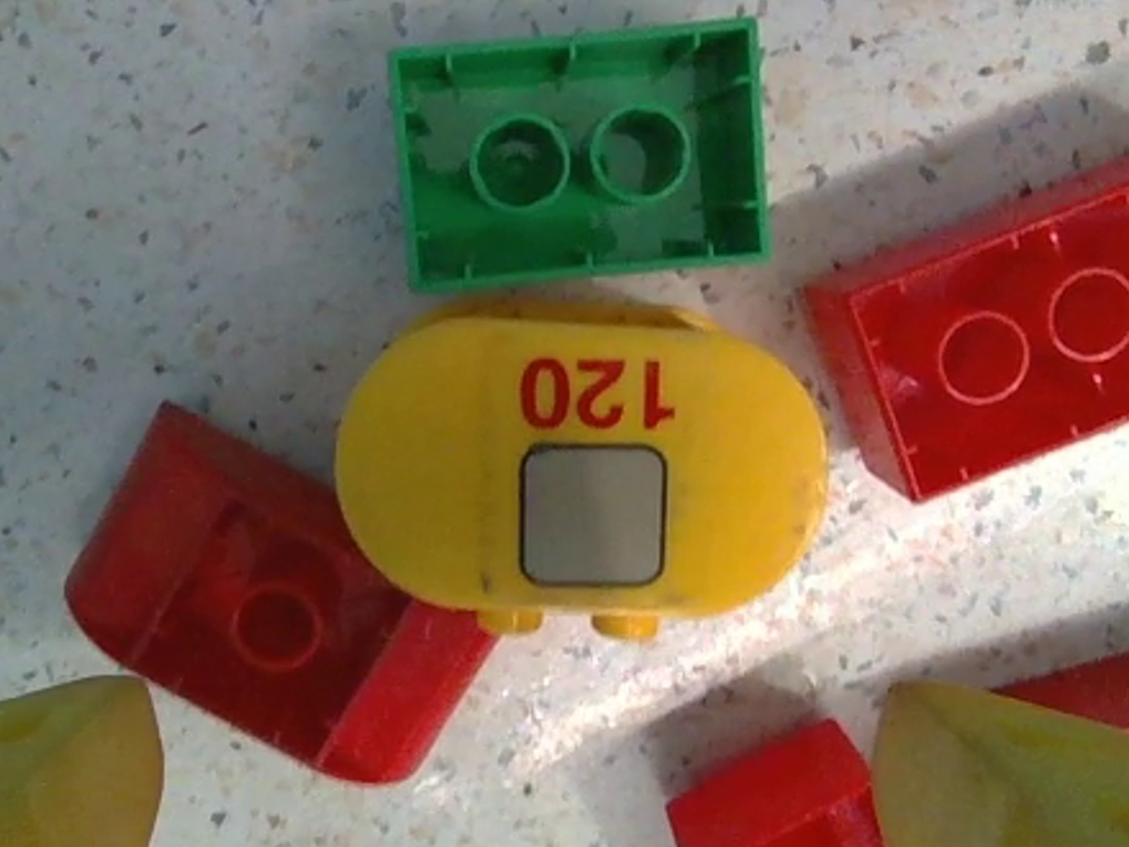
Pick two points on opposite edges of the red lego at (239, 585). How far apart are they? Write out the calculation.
Physical size: about 5.8 cm
Opposite edges: (106, 510), (452, 704)
Size in pixels = sqrt((452 - 106)^2 + (704 - 510)^2) = 397 px
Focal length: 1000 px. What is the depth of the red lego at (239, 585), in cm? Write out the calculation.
Depth = focal length * physical size / size in pixels = 1000 * 5.8 / 397 = 14.6 cm
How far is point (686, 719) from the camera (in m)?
0.166
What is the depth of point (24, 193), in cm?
15.2
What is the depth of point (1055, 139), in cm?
15.2
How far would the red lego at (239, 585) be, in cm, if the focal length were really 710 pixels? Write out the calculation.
Depth = focal length * physical size / size in pixels = 710 * 5.8 / 397 = 10.4 cm
